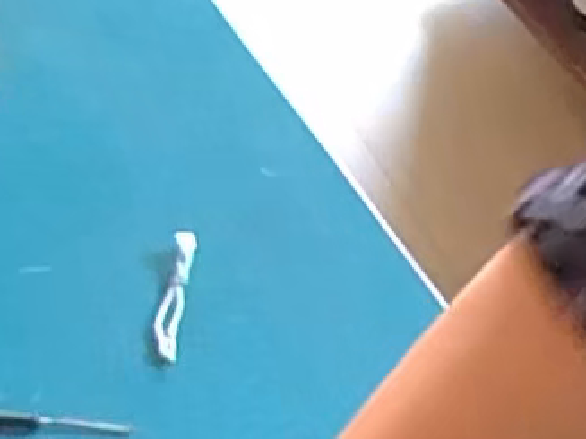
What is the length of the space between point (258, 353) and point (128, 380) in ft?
0.224

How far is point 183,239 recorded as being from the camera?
0.631 meters

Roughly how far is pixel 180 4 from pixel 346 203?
17.3cm

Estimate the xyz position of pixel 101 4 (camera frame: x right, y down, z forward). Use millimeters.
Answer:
(-119, -134, 725)

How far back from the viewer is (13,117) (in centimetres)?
67.9

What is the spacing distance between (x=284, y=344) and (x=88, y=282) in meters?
0.110

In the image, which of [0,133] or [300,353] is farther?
[0,133]

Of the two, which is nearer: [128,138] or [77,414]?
[77,414]

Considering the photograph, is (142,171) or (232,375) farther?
(142,171)

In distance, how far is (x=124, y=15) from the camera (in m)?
0.721

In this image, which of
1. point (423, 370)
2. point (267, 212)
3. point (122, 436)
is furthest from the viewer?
point (267, 212)

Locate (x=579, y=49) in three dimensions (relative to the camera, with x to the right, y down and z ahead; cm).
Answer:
(37.3, -22.2, 148.0)

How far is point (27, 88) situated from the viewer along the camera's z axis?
0.689 m

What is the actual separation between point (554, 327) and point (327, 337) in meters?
0.296

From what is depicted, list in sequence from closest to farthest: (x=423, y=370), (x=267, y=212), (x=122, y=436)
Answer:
1. (x=423, y=370)
2. (x=122, y=436)
3. (x=267, y=212)

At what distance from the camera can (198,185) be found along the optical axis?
0.660 metres

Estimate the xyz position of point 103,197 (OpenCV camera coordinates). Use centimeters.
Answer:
(-10.6, -1.2, 65.5)

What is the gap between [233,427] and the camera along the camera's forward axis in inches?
23.13

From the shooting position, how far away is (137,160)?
2.195ft

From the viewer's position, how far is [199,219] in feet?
2.119

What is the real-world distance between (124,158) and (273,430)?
0.185m

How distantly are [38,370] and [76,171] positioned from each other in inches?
5.03

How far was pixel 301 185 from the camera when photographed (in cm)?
67.0
